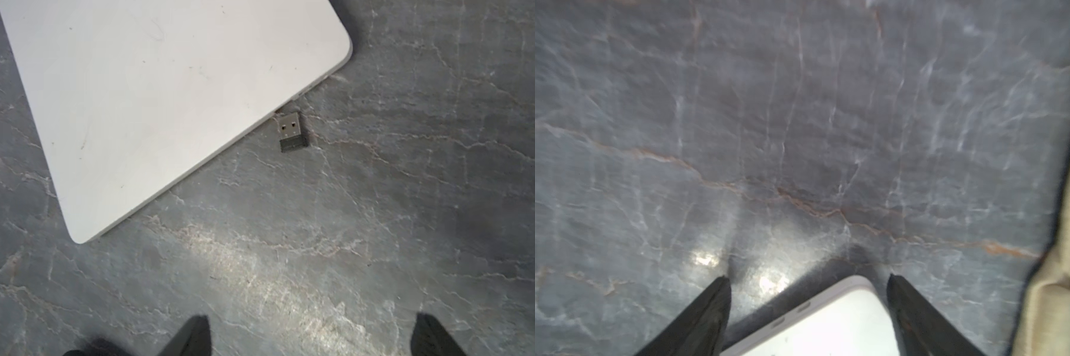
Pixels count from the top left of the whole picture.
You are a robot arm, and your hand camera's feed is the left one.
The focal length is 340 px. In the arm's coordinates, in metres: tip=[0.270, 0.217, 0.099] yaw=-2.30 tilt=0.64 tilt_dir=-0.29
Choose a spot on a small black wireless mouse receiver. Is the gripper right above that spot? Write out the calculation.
Small black wireless mouse receiver: pixel (291, 131)
Spot straight below the gripper: (360, 268)
Error right in the picture ≈ -0.037 m
Error up in the picture ≈ 0.067 m
Picture right, in the arm's axes = (cos(yaw), sin(yaw)) = (cos(-2.30), sin(-2.30)) = (-0.666, -0.746)
Picture up, in the arm's axes = (-sin(yaw), cos(yaw)) = (0.746, -0.666)
Move = error right * picture right + error up * picture up = -0.037 * (-0.666, -0.746) + 0.067 * (0.746, -0.666) = (0.075, -0.017) m
Goal = tip + move = (0.270, 0.217) + (0.075, -0.017) = (0.345, 0.200) m
Distance to move = sqrt(0.075^2 + (-0.017)^2) = 0.077 m
Lined up (within 0.02 m)? 0.077 >= 0.02, so no
